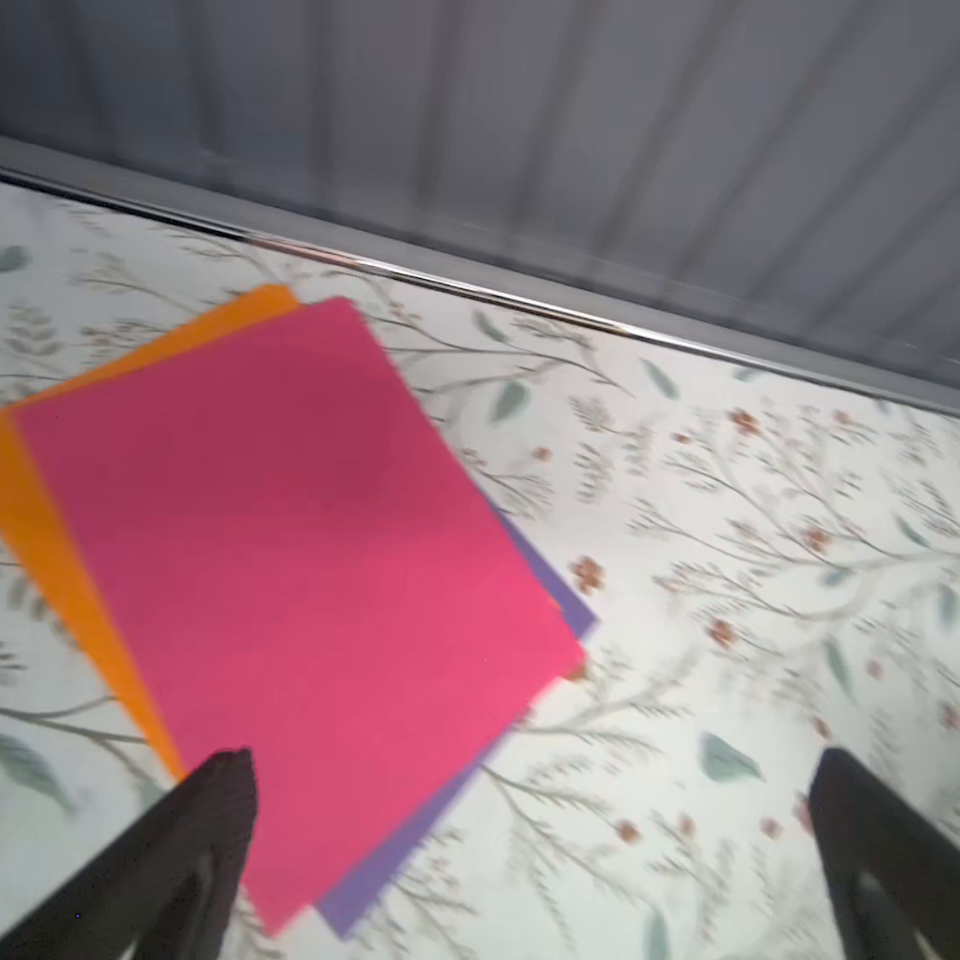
**How much space is there between your fingertips and the purple sheet located at (352, 896)? Report lengths in mm.**
Measured from the fingertips, the purple sheet located at (352, 896) is 161 mm away.

